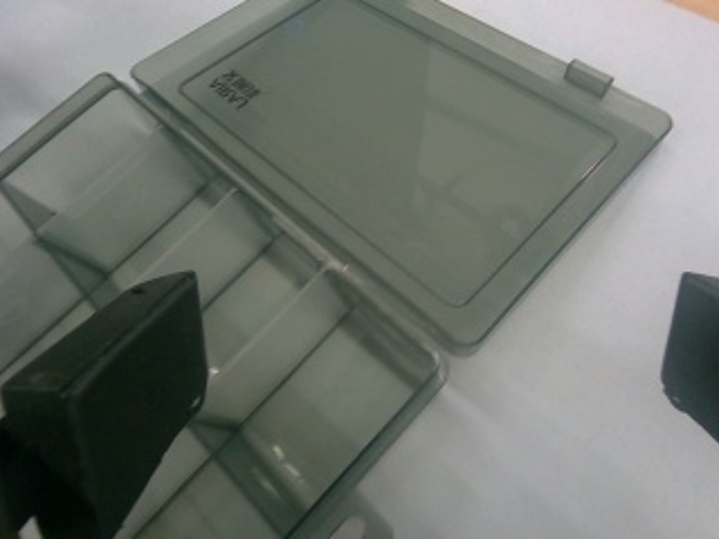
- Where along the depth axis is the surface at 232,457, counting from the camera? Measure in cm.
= 18
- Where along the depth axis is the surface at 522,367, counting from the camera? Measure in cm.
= 18
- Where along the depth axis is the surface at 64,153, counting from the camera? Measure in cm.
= 23
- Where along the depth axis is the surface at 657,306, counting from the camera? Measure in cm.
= 17
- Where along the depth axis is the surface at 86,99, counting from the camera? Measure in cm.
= 22
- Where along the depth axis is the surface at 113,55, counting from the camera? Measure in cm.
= 29
